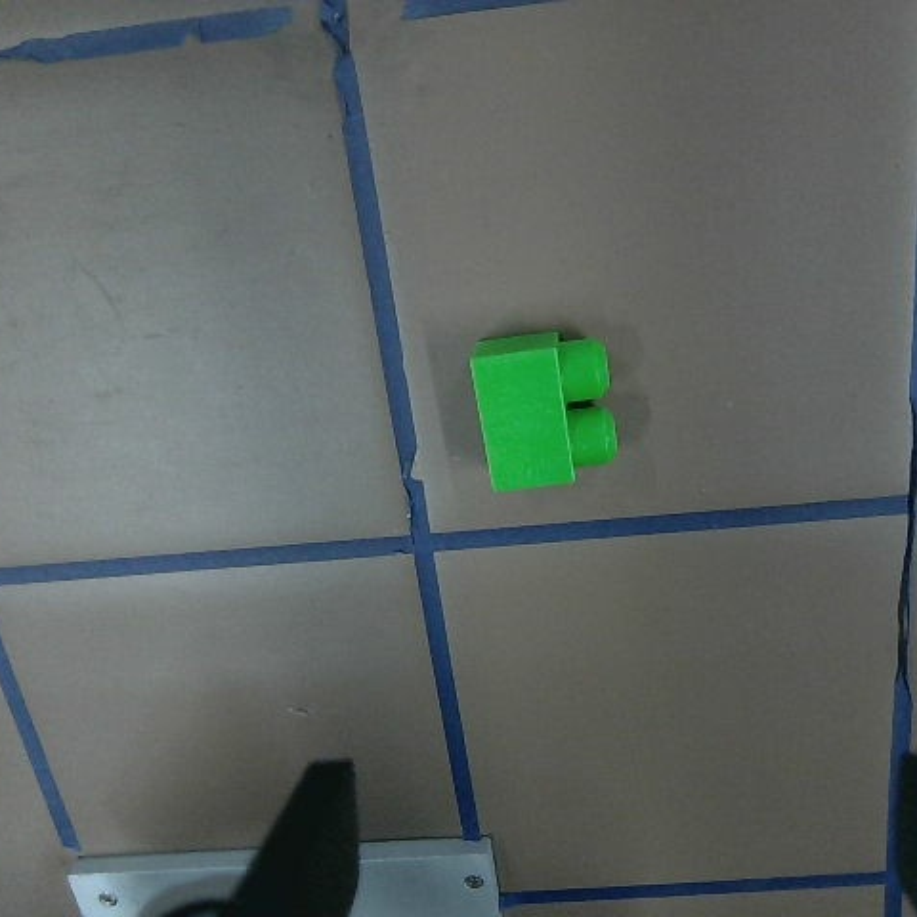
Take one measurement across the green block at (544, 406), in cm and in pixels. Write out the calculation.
Actual size ≈ 6.5 cm
Edges: (535, 335), (554, 483)
Size in the image = √((554 - 535)² + (483 - 335)²) = 149 px
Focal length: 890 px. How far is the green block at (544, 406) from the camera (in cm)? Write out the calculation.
Distance = focal length × actual size / size in the image = 890 × 6.5 / 149 = 38.8 cm
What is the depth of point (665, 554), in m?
0.441
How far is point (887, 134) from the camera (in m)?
0.367
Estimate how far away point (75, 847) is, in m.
0.527
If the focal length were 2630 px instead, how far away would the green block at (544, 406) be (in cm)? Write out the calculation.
Distance = focal length × actual size / size in the image = 2630 × 6.5 / 149 = 114.7 cm
